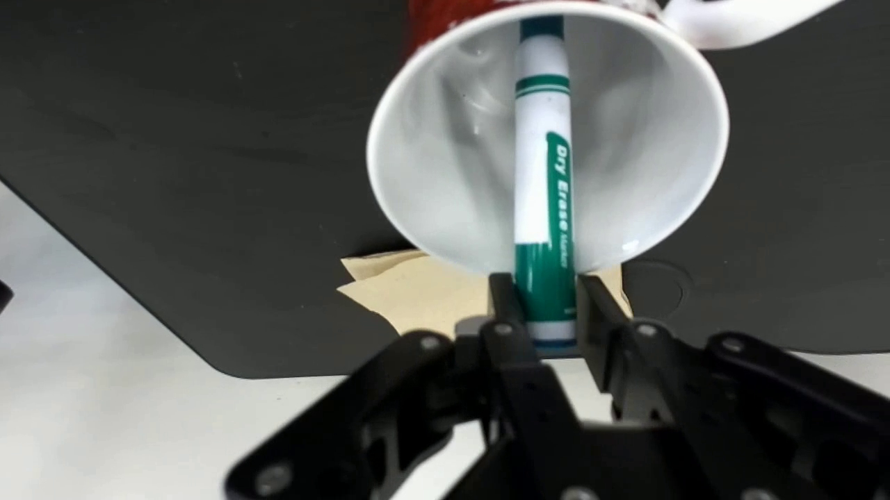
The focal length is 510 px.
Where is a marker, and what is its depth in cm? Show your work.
Position in the image: (542, 174)
Edge pixels: (514, 186), (571, 185)
Span in pixels = √((571 − 514)² + (186 − 185)²) = 57 px
Actual span ≈ 1.7 cm
Depth = focal length × actual span ÷ span in pixels = 510 × 1.7 ÷ 57 = 15.2 cm
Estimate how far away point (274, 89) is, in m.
0.223
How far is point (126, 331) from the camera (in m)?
0.681
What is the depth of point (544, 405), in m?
0.092
